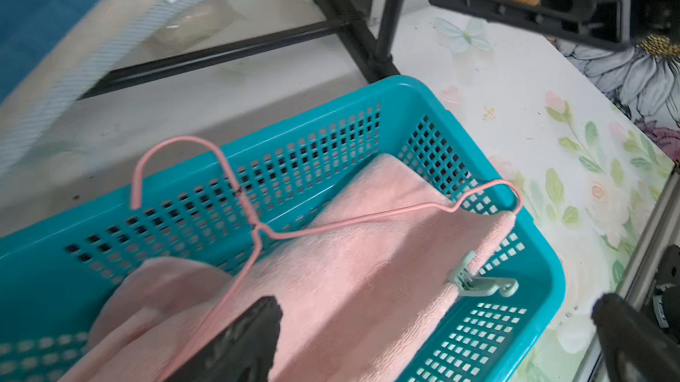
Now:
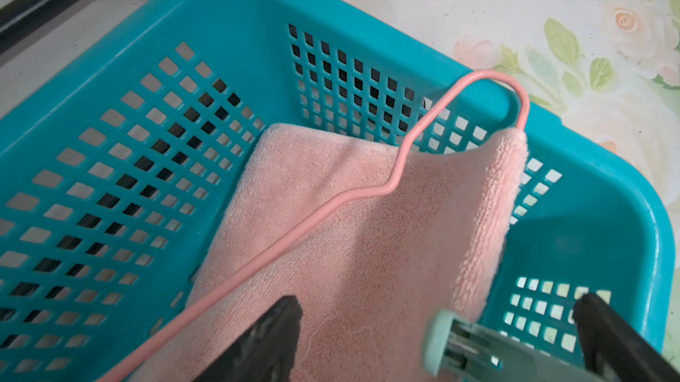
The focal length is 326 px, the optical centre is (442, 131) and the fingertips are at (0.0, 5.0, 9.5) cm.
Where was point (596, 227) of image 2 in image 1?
[531, 283]
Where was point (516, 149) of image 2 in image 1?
[508, 222]
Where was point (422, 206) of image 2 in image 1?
[449, 232]
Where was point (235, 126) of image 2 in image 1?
[360, 141]
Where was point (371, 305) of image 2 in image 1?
[408, 267]
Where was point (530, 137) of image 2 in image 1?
[517, 220]
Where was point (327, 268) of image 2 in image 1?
[391, 239]
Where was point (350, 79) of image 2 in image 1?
[440, 153]
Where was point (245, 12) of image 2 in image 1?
[408, 100]
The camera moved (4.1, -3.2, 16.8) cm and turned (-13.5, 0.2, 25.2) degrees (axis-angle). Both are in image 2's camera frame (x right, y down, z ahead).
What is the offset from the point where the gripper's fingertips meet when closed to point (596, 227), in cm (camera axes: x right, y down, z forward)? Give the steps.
Same point in image 1: (531, 283)
Lens distortion: small, but non-square pixels can throw off triangulation
Estimated depth ≈ 16.5 cm
Right of the camera ≈ 7.8 cm
Down from the camera ≈ 4.5 cm
From the fingertips = (right, down, depth) - fingertips = (7.8, 4.5, 16.5) - (0.0, 5.0, 9.5) = (7.8, -0.5, 7.0) cm
Between the fingers? no
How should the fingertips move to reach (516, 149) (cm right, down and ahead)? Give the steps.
Same point in image 1: (508, 222)
Lens distortion: small, but non-square pixels can throw off triangulation
Estimated depth ≈ 13.8 cm
Right of the camera = (x - centre x) · depth / focal length = (516 - 442) · 13.8 / 326 = 3.1 cm
Down from the camera = (y - centre y) · depth / focal length = (149 - 131) · 13.8 / 326 = 0.8 cm
From the fingertips = (right, down, depth) - fingertips = (3.1, 0.8, 13.8) - (0.0, 5.0, 9.5) = (3.1, -4.2, 4.3) cm
Between the fingers? no
